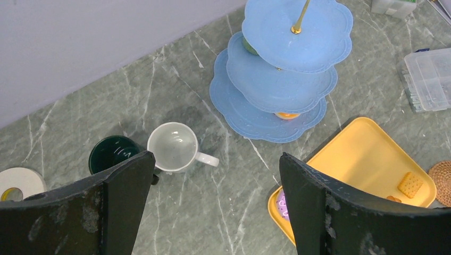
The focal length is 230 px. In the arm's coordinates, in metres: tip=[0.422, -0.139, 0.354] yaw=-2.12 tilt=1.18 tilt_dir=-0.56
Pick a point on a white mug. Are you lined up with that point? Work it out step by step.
White mug: pixel (173, 143)
Going straight down, the gripper lands at: (218, 185)
Offset right in the picture: about -0.091 m
Offset up in the picture: about 0.076 m
Picture right, in the arm's axes = (cos(yaw), sin(yaw)) = (cos(-2.12), sin(-2.12)) = (-0.522, -0.853)
Picture up, in the arm's axes = (-sin(yaw), cos(yaw)) = (0.853, -0.522)
Move = offset right * picture right + offset up * picture up = -0.091 * (-0.522, -0.853) + 0.076 * (0.853, -0.522) = (0.112, 0.038) m
New position = tip + move = (0.422, -0.139) + (0.112, 0.038) = (0.534, -0.101) m
Length of the move = sqrt(0.112^2 + 0.038^2) = 0.118 m
Lined up (within 0.02 m)? 0.118 >= 0.02, so no
